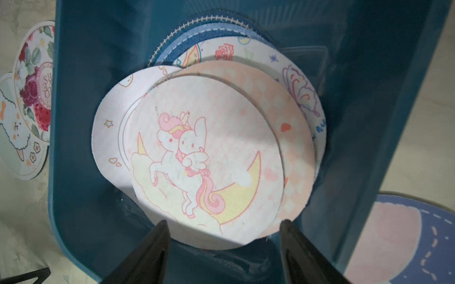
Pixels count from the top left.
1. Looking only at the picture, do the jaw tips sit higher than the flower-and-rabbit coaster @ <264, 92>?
no
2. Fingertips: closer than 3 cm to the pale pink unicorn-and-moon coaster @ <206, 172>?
no
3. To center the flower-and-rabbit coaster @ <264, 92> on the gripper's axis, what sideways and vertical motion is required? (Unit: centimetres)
right 3.5 cm, up 6.0 cm
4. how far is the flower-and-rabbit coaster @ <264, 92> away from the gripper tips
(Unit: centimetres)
11.0 cm
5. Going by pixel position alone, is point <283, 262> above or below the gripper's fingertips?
below
